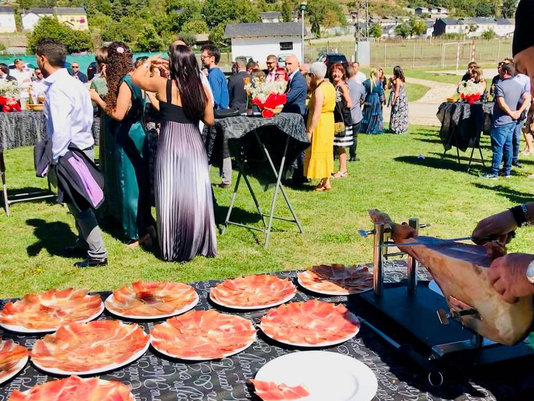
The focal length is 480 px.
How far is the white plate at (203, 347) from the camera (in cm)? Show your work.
Endpoints: (150, 341), (255, 339)
True size: about 37.9 cm
Size in pixels = sqrt((255 - 150)^2 + (341 - 339)^2) = 105 px
Distance from the camera = focal length * true size / size in pixels = 480 * 37.9 / 105 = 173.3 cm
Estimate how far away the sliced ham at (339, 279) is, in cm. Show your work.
Endpoints: (297, 279), (373, 279)
True size: about 37.5 cm
Size in pixels = 373 - 297 = 76 px
Distance from the camera = focal length * true size / size in pixels = 480 * 37.5 / 76 = 236.8 cm
